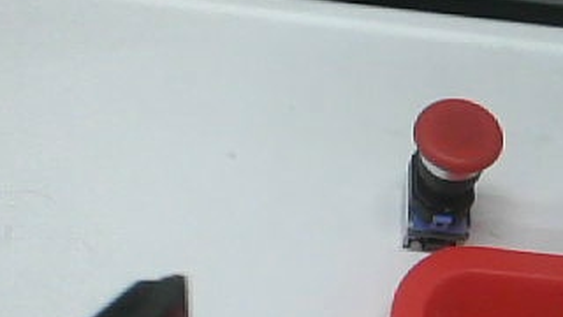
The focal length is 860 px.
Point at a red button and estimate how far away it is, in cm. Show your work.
Pixel: (460, 138)
Edge pixels: (428, 106), (488, 166)
Size in the image = sqrt((488 - 428)^2 + (166 - 106)^2) = 85 px
Actual size ≈ 3.7 cm
Depth = focal length * actual size / size in the image = 860 * 3.7 / 85 = 37.4 cm
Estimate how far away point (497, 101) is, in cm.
48.0
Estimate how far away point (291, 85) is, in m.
0.47
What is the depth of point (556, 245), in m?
0.43
